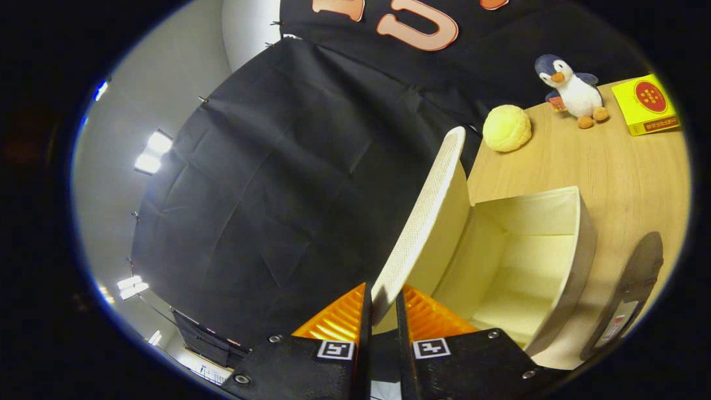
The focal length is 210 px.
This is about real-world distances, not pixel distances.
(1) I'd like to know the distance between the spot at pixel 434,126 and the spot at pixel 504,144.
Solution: about 55.0 centimetres
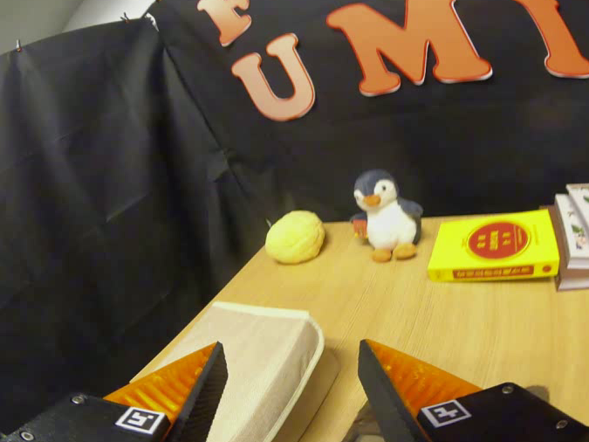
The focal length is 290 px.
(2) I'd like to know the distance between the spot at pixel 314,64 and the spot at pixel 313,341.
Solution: about 79.6 centimetres
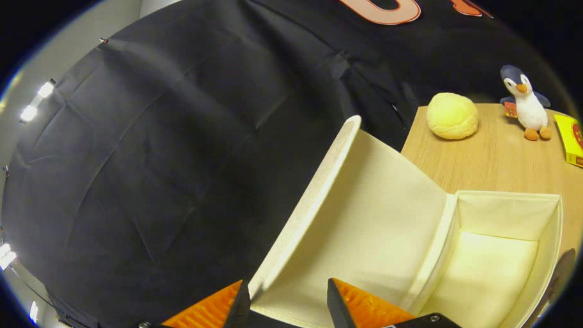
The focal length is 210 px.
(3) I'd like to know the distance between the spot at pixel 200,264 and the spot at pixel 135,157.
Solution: about 49.2 centimetres
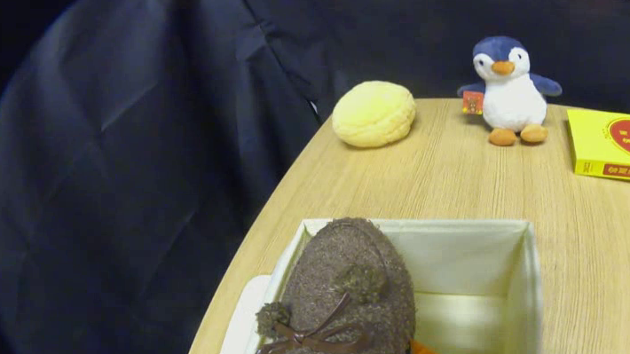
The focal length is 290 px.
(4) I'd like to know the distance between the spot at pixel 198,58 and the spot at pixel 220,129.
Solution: about 29.2 centimetres
